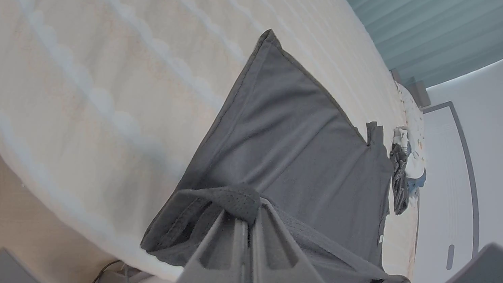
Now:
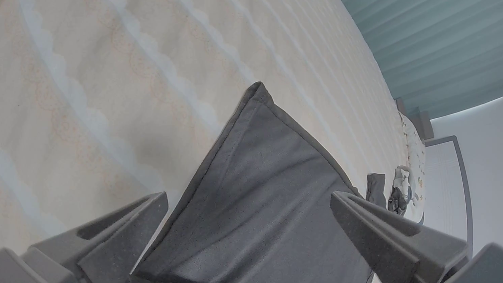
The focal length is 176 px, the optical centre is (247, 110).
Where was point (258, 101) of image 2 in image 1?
[270, 42]
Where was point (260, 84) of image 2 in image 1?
[270, 31]
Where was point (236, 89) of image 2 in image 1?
[253, 36]
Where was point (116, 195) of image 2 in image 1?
[178, 96]
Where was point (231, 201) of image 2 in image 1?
[260, 108]
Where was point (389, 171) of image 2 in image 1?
[387, 127]
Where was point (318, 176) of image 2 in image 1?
[322, 108]
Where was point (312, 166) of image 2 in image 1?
[316, 99]
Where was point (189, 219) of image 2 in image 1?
[232, 117]
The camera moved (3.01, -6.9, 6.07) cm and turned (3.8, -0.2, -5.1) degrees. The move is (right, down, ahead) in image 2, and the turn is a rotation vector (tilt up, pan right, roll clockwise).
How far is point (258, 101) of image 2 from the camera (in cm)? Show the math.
In image 1: (270, 42)
Lens distortion: small
Without the rotation = (270, 42) rotated by (-3.8, 0.2, 5.1) degrees = (275, 57)
Disparity in y = 57 − 101 = -44 px
Pixels from centre = 57 − 110 = -53 px
Depth = (focal length × move down − pixels from centre × move ahead) / disparity = (176 × (-6.9) − (-53) × 6.07) / (-44) = (-1214.4 − (-321.71)) / (-44) = -892.69 / (-44) = 20.3 cm
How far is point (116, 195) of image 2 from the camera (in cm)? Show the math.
In image 1: (178, 96)
Lens distortion: too large to triangulate
Estimated depth ≈ 10.1 cm
